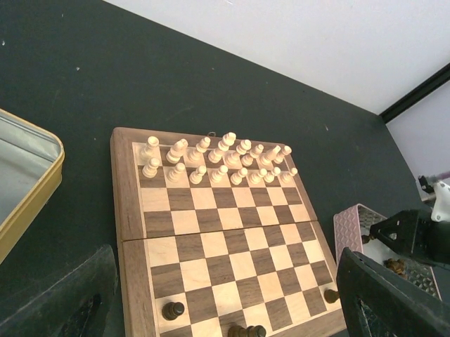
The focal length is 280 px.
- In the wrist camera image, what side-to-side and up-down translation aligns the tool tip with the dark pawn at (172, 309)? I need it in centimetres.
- left 4.9 cm; down 14.3 cm
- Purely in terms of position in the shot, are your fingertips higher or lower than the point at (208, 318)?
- higher
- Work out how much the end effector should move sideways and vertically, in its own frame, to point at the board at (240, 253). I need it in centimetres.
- right 1.3 cm; down 15.8 cm
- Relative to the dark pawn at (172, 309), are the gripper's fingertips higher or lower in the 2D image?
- higher
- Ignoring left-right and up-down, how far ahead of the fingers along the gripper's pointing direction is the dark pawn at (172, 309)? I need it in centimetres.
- ~9.1 cm
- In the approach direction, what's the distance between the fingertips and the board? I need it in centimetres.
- ~18.1 cm
